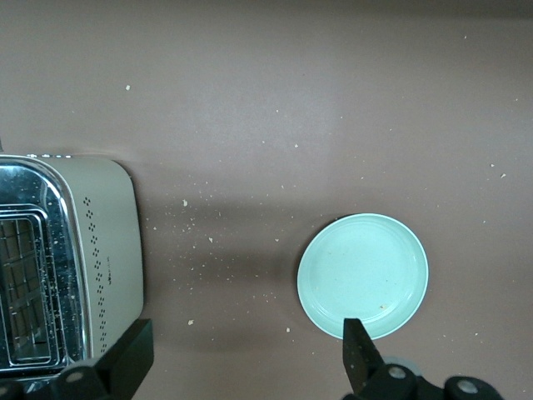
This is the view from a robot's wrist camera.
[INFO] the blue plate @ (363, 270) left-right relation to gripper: right
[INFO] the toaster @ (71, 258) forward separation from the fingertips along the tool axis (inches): 5.0
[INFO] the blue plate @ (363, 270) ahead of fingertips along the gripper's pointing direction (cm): 32.9
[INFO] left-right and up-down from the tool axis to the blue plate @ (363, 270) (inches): right 6.1; down 2.8
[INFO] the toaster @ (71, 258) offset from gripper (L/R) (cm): left 16.9
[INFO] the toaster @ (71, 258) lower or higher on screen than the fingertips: higher
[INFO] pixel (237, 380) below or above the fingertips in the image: below
